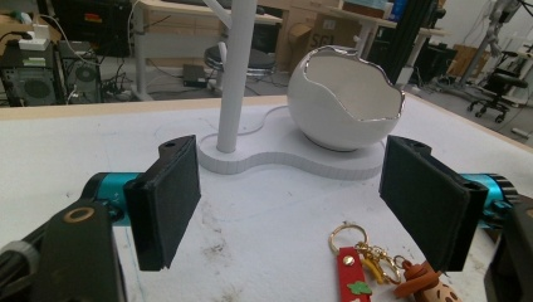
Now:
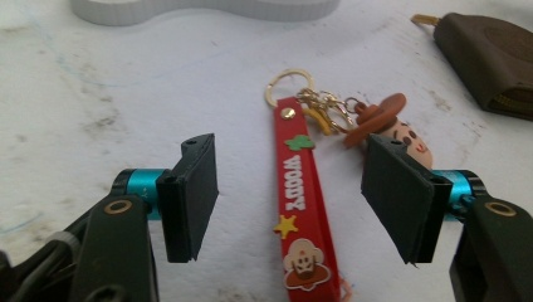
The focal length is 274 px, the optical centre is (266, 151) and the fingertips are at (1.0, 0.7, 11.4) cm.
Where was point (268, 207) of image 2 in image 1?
out of view
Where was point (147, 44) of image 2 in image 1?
[244, 190]
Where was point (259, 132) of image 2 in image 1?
[325, 273]
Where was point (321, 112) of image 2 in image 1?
[374, 263]
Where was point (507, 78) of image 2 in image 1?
out of view
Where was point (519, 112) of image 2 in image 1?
out of view
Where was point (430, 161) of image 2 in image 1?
out of view
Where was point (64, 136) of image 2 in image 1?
[191, 256]
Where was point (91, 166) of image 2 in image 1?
[208, 283]
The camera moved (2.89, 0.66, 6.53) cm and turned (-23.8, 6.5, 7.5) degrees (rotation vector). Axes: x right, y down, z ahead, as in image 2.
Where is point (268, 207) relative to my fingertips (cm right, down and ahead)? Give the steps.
Same point in image 1: out of view, so can't triangulate
Depth by eye ≈ 13.0 cm
Right of the camera = (x - centre x) · depth / focal length = (268 - 266) · 13.0 / 274 = 0.1 cm
Down from the camera = (y - centre y) · depth / focal length = (207 - 151) · 13.0 / 274 = 2.7 cm
From the fingertips = (right, down, depth) - fingertips = (0.1, 2.7, 13.0) - (1.0, 0.7, 11.4) = (-0.9, 2.0, 1.6) cm
If I closed now, would that point be between the fingertips? no
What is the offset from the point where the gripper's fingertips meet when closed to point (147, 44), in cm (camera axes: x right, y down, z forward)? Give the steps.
Same point in image 1: (244, 190)
Lens distortion: small
With the camera's turn undone = (244, 190) rotated by (23.8, -6.5, -7.5) degrees = (209, 79)
Disparity in x = 209 - 147 = 62 px
Pixels from centre = 209 - 266 = -57 px
Depth = (focal length · move right - pixels from centre · move ahead) / disparity = (274 · 2.89 - (-57) · 6.53) / 62 = (791.86 - (-372.21)) / 62 = 1164.07 / 62 = 18.8 cm
Right of the camera = (x - centre x) · depth / focal length = (147 - 266) · 18.8 / 274 = -8.2 cm
Down from the camera = (y - centre y) · depth / focal length = (44 - 151) · 18.8 / 274 = -7.3 cm
From the fingertips = (right, down, depth) - fingertips = (-8.2, -7.3, 18.8) - (1.0, 0.7, 11.4) = (-9.2, -8.0, 7.4) cm
If I closed now, would that point be between the fingertips? no
